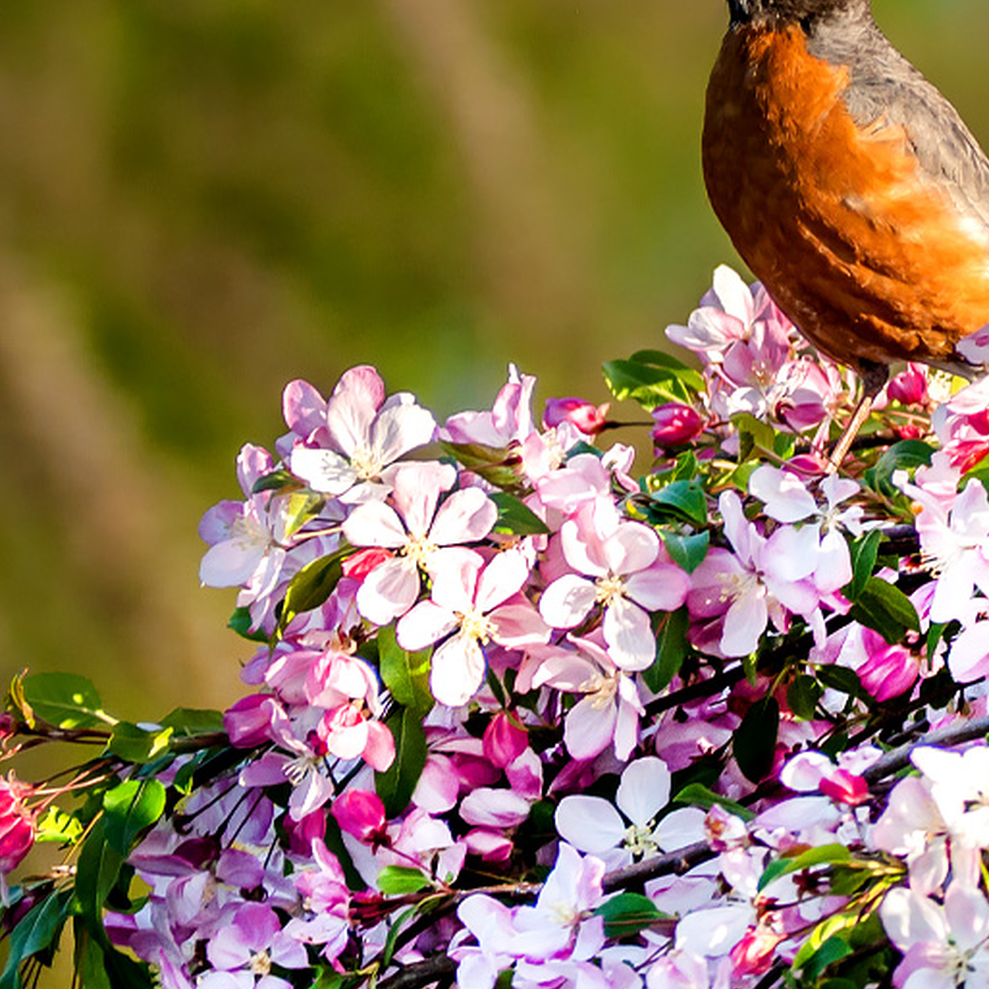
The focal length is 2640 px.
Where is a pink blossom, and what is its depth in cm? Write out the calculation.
Position in the image: (614, 583)
Endpoints: (587, 506), (644, 668)
Size in pixels = sqrt((644 - 587)^2 + (668 - 506)^2) = 172 px
True size ≈ 4.0 cm
Distance = focal length * true size / size in pixels = 2640 * 4.0 / 172 = 61.4 cm
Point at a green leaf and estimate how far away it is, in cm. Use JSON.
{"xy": [31, 941], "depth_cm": 63.6}
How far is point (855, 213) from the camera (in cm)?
88.5
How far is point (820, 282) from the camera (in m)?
0.883
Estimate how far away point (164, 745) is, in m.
0.641
